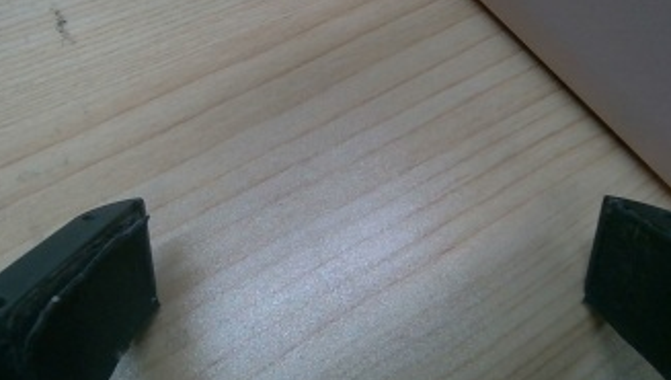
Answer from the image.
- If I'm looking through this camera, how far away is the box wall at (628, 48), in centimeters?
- Roughly 11.0 cm
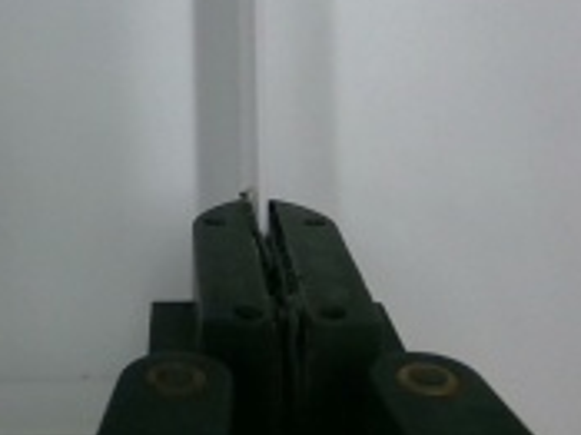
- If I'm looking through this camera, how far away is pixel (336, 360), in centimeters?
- Roughly 8.6 cm
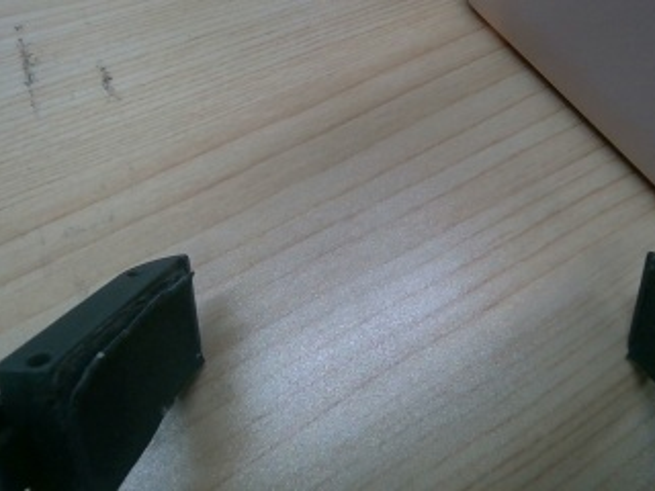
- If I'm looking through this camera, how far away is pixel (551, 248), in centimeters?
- Roughly 11.3 cm
